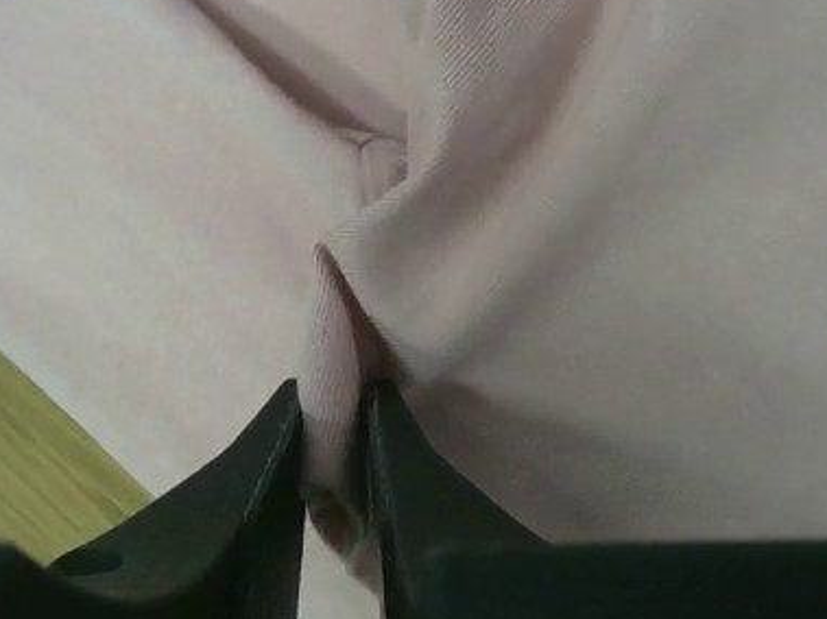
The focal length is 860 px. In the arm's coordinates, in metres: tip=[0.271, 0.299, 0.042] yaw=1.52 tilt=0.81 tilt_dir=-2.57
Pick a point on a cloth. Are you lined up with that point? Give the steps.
Cloth: pixel (629, 83)
Where the gripper would land if it went straight down: (396, 363)
Offset right in the picture ≈ 0.041 m
Offset up in the picture ≈ 0.053 m
Picture right, in the arm's axes = (cos(yaw), sin(yaw)) = (cos(1.52), sin(1.52)) = (0.051, 0.999)
Picture up, in the arm's axes = (-sin(yaw), cos(yaw)) = (-0.999, 0.051)
Move = offset right × picture right + offset up × picture up = 0.041 × (0.051, 0.999) + 0.053 × (-0.999, 0.051) = (-0.051, 0.044) m
Target = tip + move = (0.271, 0.299) + (-0.051, 0.044) = (0.220, 0.343) m
Length of the move = √((-0.051)² + 0.044²) = 0.067 m
Lined up (within 0.02 m)? 0.067 ≥ 0.02, so no
